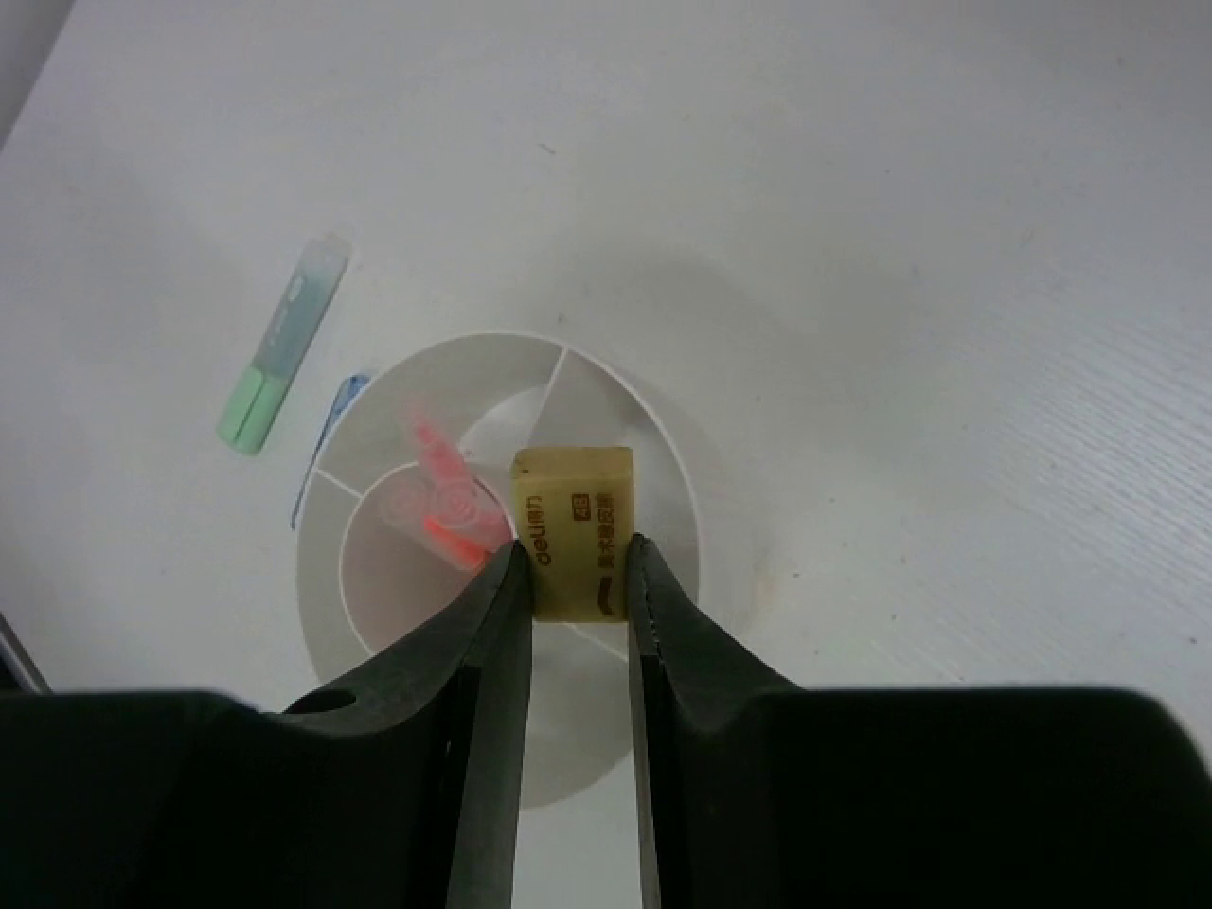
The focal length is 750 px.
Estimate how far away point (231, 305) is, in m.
0.413
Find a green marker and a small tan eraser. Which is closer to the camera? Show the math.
Green marker: at (258, 396), depth: about 38.0 cm
Small tan eraser: at (574, 493), depth: about 13.5 cm
Comparison: 13.5 < 38.0
Closer to the camera: small tan eraser
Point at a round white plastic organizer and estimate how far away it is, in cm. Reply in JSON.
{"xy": [506, 392], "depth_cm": 29.4}
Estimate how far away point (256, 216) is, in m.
0.412
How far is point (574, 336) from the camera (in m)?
0.328
